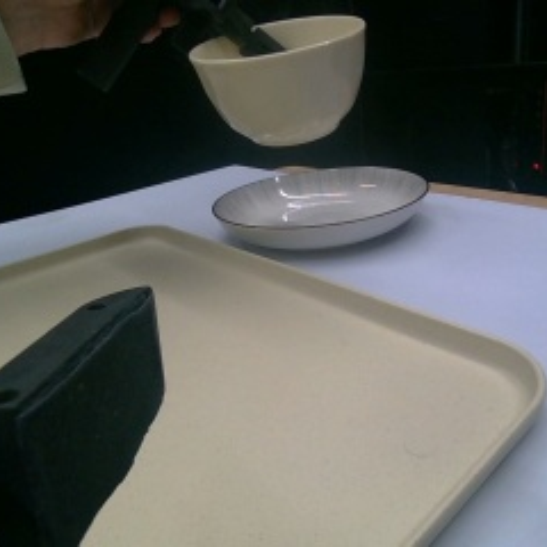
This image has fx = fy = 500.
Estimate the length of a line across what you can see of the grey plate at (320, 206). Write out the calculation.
Real size ≈ 16.1 cm
Edges: (213, 215), (417, 203)
Size in the image = sqrt((417 - 213)^2 + (215 - 203)^2) = 204 px
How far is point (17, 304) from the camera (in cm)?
32.9
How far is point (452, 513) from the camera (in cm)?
14.5
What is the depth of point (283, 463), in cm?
17.8
